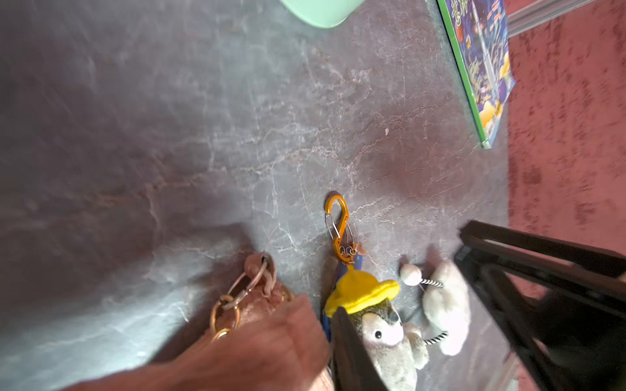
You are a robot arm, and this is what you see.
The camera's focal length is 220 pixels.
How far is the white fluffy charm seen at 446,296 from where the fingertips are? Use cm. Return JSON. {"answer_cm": 22.5}
